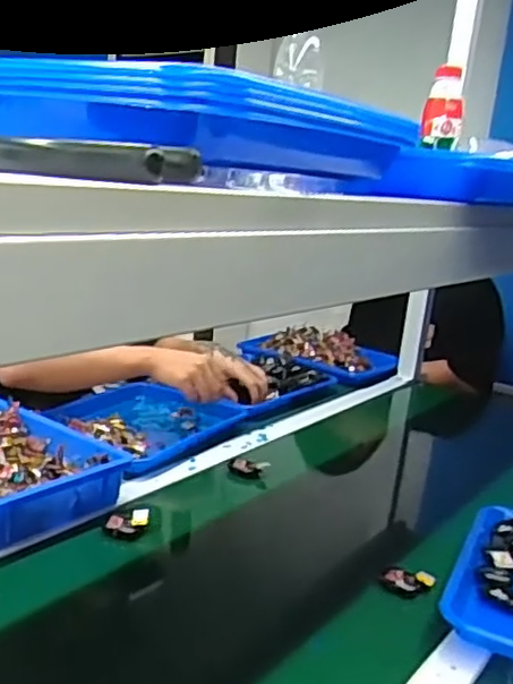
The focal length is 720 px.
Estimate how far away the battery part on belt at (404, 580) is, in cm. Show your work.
Edges: (379, 578), (435, 585)
Physical size ≈ 6.3 cm
Apparent size = √((435 − 379)² + (585 − 578)²) = 56 px
Depth = focal length × physical size / apparent size = 720 × 6.3 / 56 = 81.0 cm
